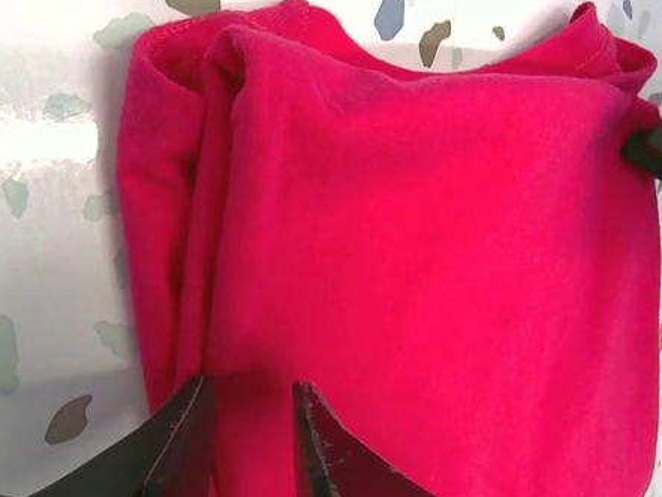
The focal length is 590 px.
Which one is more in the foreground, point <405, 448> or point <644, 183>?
point <405, 448>
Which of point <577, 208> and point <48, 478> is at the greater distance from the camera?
point <577, 208>
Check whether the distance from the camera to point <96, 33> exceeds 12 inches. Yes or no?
no
